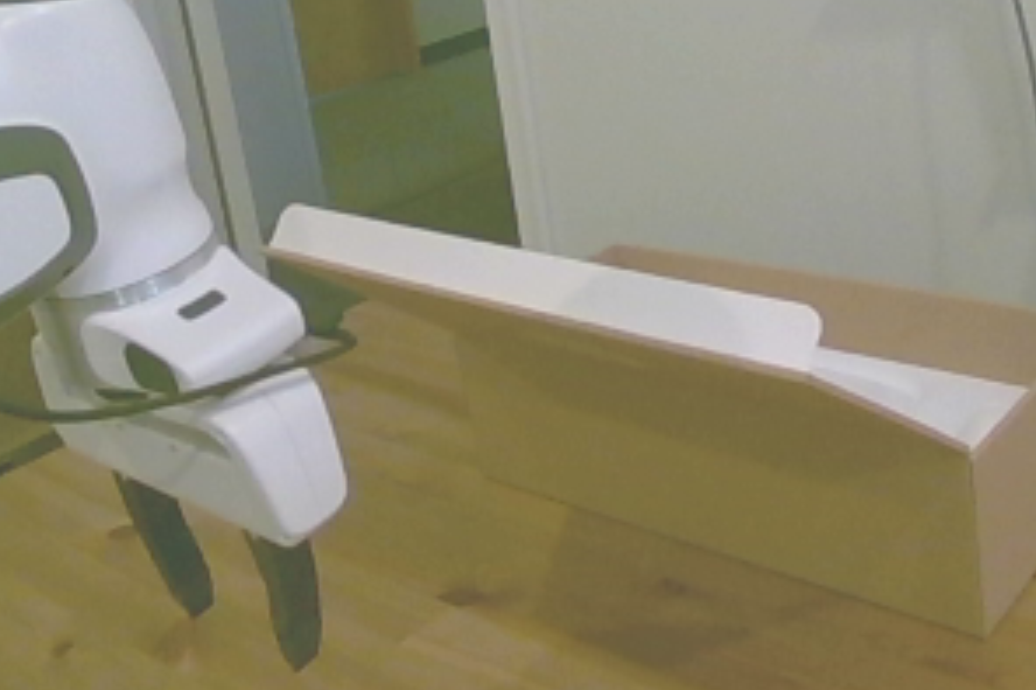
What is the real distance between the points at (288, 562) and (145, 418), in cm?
9.7
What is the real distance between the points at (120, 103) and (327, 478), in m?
0.187
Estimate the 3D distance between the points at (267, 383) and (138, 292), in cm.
6.9
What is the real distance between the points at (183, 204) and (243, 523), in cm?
15.4
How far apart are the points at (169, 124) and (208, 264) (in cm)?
6.7
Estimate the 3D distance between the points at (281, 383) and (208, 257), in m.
0.070
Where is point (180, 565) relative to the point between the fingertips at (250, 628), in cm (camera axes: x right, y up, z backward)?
-3.9, 2.9, -1.1
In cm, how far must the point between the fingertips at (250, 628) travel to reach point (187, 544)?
5.5
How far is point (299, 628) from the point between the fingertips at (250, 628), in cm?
5.6
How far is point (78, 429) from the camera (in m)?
0.708
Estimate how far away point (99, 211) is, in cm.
57.7
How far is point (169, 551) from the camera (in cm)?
72.1
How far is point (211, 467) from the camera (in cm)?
62.9
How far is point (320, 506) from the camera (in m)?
0.613
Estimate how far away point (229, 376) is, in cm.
58.7
